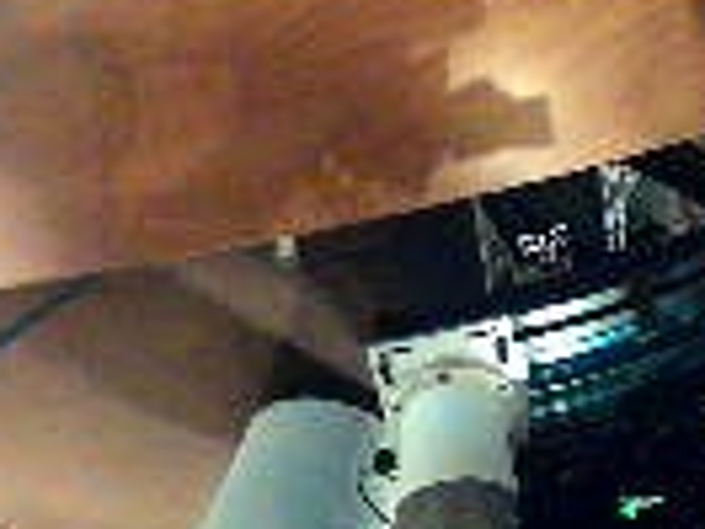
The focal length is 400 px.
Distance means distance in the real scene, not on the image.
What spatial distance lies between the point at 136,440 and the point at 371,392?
1.13 metres

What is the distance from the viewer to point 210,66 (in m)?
0.24

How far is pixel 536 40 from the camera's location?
22.5cm

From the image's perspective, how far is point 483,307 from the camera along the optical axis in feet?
1.24

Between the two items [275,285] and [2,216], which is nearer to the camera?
[2,216]

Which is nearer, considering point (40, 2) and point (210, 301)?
point (40, 2)

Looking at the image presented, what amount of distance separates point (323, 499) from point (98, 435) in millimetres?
1384

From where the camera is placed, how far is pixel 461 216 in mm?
1025

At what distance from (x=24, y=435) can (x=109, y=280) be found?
162.0cm

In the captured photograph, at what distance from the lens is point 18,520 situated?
8.561 feet

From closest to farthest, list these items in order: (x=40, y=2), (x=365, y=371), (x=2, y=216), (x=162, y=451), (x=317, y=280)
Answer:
(x=40, y=2), (x=2, y=216), (x=317, y=280), (x=365, y=371), (x=162, y=451)

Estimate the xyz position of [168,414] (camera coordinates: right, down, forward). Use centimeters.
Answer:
(-69.7, 63.4, 147.2)

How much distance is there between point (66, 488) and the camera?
6.561ft

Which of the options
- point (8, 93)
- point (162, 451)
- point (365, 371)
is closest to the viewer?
point (8, 93)

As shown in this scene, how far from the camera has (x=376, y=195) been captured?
0.27 meters

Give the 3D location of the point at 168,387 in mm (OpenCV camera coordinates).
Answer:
(-666, 494, 1401)

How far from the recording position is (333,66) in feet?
0.78

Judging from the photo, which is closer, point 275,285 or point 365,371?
point 275,285

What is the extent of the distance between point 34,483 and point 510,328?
10.742ft

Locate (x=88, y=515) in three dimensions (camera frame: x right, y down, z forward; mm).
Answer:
(-1600, 1824, 2113)

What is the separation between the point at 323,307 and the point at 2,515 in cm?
444.5

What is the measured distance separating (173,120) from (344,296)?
3.026ft

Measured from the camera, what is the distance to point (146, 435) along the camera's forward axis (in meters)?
1.56
